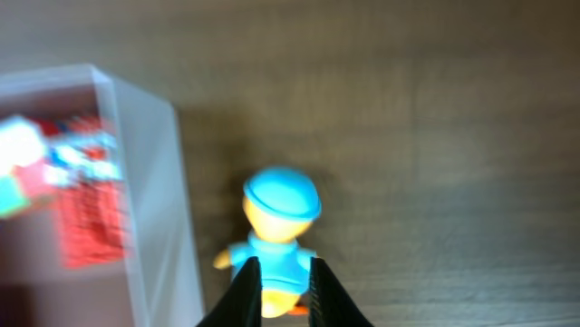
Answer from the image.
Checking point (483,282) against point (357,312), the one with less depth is point (357,312).
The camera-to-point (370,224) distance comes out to twenty-four centimetres.
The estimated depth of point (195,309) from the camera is twenty-three centimetres.
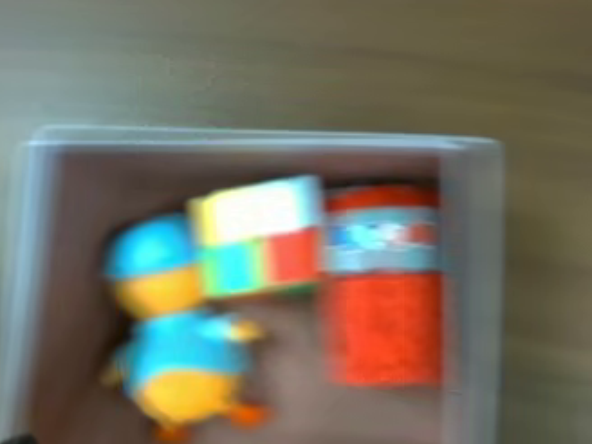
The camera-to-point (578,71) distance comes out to thirty-two centimetres.
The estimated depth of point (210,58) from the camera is thirty-six centimetres.
